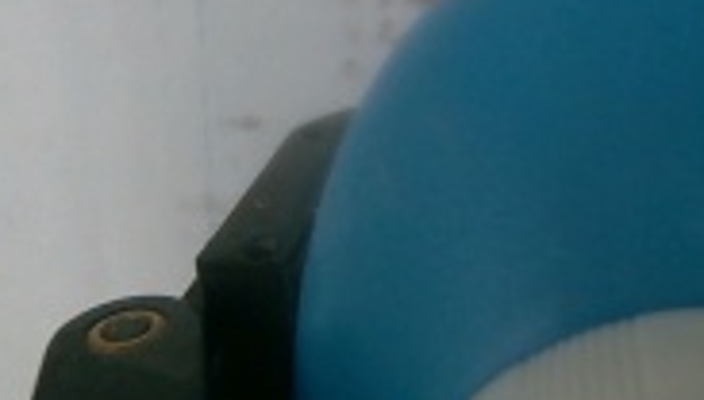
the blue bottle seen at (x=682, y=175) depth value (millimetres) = 64
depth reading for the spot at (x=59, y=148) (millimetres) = 238
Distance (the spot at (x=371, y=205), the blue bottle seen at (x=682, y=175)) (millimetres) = 28
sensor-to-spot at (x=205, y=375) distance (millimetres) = 73
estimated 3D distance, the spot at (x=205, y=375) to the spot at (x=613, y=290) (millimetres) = 34
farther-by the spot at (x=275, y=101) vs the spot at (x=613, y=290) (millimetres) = 158
